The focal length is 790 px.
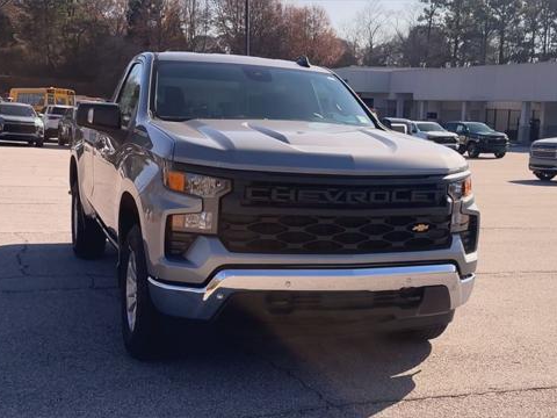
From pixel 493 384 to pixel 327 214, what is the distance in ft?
5.41

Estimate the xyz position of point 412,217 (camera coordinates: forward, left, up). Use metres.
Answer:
(4.73, -0.81, -0.05)

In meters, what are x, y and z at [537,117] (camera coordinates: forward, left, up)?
(58.47, -19.29, 6.78)

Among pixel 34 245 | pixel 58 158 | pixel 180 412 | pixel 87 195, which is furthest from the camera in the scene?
pixel 58 158

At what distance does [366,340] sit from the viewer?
584 cm

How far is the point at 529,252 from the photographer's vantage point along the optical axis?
1011 centimetres

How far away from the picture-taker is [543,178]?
2371 cm

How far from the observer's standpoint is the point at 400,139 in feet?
17.9

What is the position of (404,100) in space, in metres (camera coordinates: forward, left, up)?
(76.28, -12.21, 10.52)

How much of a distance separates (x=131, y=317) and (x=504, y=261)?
5567mm

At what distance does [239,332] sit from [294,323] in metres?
0.32

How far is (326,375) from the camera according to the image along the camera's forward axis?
201 inches

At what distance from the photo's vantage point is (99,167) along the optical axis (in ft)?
22.6

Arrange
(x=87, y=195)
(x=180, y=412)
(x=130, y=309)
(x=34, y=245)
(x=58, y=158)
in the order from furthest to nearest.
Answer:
1. (x=58, y=158)
2. (x=34, y=245)
3. (x=87, y=195)
4. (x=130, y=309)
5. (x=180, y=412)

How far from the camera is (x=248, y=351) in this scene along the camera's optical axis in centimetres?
551

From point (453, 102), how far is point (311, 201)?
6660 centimetres

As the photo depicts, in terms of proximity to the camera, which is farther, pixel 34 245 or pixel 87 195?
pixel 34 245

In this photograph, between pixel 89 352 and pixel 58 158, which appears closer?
pixel 89 352

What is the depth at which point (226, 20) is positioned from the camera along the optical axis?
7564 centimetres

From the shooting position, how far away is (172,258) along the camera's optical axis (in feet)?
14.9

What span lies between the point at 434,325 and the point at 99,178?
3290 millimetres

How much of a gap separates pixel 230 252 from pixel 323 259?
537 millimetres
